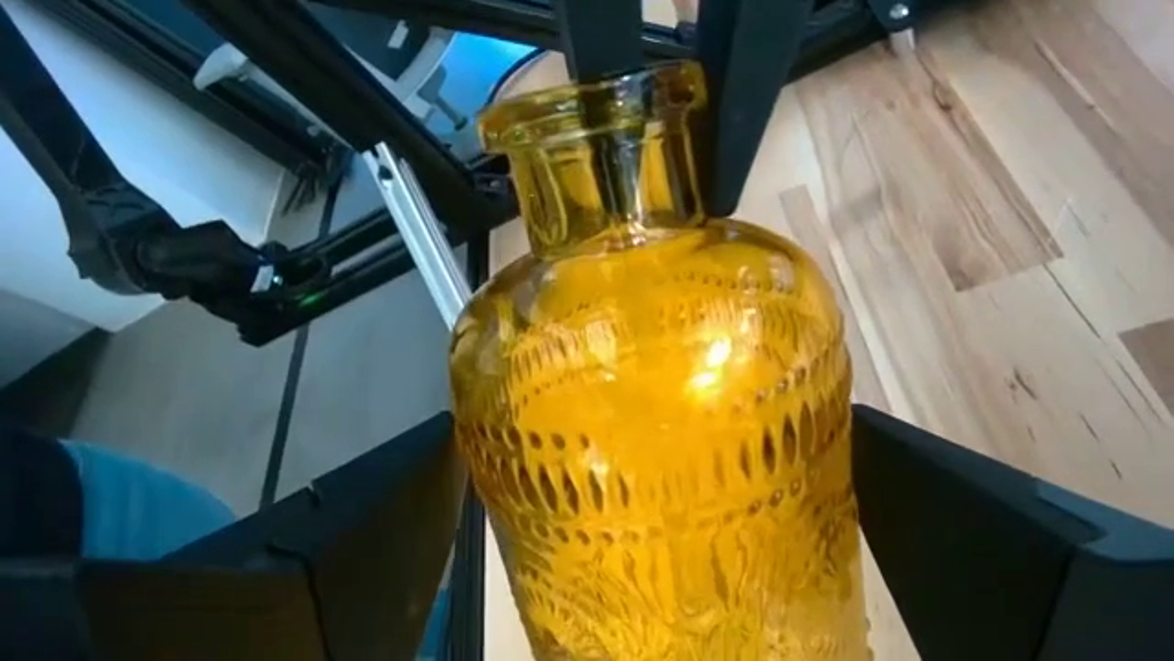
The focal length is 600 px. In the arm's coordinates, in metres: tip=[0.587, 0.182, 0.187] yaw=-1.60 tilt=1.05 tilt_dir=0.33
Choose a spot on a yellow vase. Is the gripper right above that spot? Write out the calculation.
Yellow vase: pixel (653, 373)
Spot straight below the gripper: (655, 432)
Offset right in the picture ≈ 0.015 m
Offset up in the picture ≈ -0.008 m, ignoring height (the point only appears above the landing spot because of the viewpoint)
Picture right, in the arm's axes = (cos(yaw), sin(yaw)) = (cos(-1.60), sin(-1.60)) = (-0.029, -1.000)
Picture up, in the arm's axes = (-sin(yaw), cos(yaw)) = (1.000, -0.029)
Move = offset right * picture right + offset up * picture up = 0.015 * (-0.029, -1.000) + (-0.008) * (1.000, -0.029) = (-0.008, -0.015) m
Goal = tip + move = (0.587, 0.182) + (-0.008, -0.015) = (0.579, 0.167) m
Distance to move = sqrt((-0.008)^2 + (-0.015)^2) = 0.017 m
Lined up (within 0.02 m)? 0.017 < 0.02, so yes
